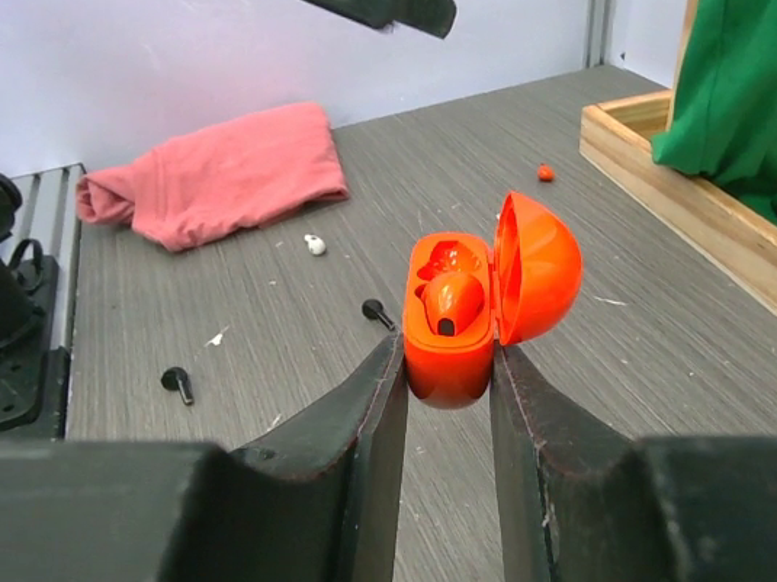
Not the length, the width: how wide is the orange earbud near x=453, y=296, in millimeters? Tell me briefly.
In reality, the orange earbud near x=453, y=296 is 13 millimeters wide.
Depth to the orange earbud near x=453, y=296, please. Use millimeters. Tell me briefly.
The camera is separated from the orange earbud near x=453, y=296 by 125 millimeters.
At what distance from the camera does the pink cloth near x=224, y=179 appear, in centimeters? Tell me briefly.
Looking through the camera, the pink cloth near x=224, y=179 is about 55.1 centimeters away.
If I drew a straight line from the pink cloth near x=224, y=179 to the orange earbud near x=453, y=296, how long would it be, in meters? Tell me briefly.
Straight-line distance, the pink cloth near x=224, y=179 to the orange earbud near x=453, y=296: 0.492 meters.
